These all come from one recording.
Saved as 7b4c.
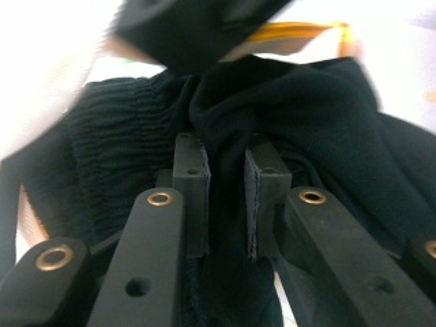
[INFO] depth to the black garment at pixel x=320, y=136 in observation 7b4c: 4 inches
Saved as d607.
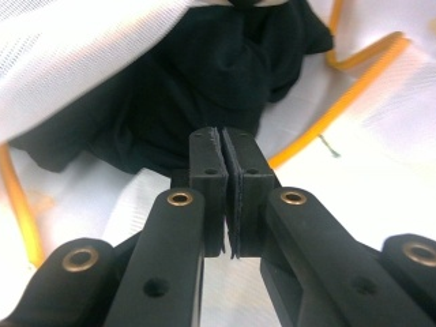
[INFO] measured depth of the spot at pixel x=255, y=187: 3 inches
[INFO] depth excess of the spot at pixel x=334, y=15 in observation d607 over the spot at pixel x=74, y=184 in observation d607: 3 inches
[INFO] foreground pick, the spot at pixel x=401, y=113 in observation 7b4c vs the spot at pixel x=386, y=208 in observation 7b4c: The spot at pixel x=386, y=208 in observation 7b4c
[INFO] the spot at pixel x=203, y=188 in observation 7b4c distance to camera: 3 inches
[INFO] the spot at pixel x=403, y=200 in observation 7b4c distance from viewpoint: 4 inches
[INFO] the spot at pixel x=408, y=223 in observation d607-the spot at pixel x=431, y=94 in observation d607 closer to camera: The spot at pixel x=408, y=223 in observation d607
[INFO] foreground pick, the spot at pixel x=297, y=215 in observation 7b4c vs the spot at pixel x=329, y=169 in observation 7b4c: The spot at pixel x=297, y=215 in observation 7b4c
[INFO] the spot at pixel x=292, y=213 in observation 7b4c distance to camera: 3 inches
